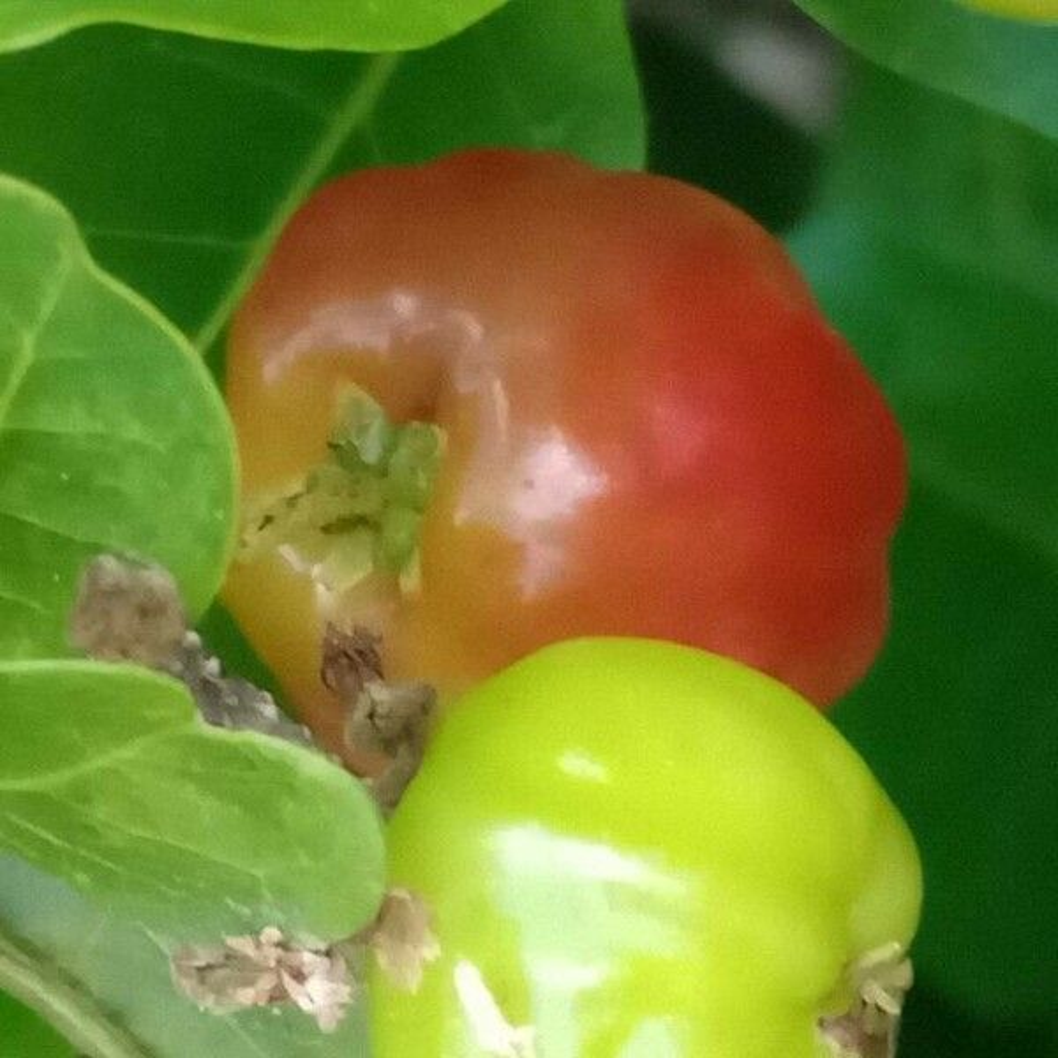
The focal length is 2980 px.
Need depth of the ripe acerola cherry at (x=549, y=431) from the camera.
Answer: approximately 9 centimeters
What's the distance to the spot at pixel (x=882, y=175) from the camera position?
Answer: approximately 12 centimeters
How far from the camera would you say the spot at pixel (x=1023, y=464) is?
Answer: approximately 12 centimeters
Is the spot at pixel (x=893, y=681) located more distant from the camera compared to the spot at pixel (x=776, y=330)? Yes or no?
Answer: yes
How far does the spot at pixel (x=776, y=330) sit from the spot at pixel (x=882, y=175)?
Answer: approximately 3 centimeters
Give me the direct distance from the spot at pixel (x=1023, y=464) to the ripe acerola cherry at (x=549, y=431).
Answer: approximately 3 centimeters
